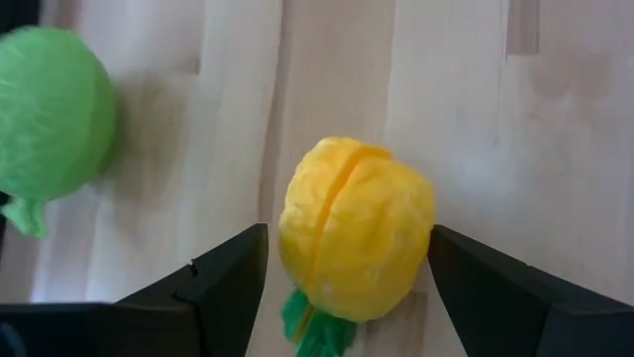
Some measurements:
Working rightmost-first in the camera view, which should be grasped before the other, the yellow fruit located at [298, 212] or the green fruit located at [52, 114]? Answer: the yellow fruit
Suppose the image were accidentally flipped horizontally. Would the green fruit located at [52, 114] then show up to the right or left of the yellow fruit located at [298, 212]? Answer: right
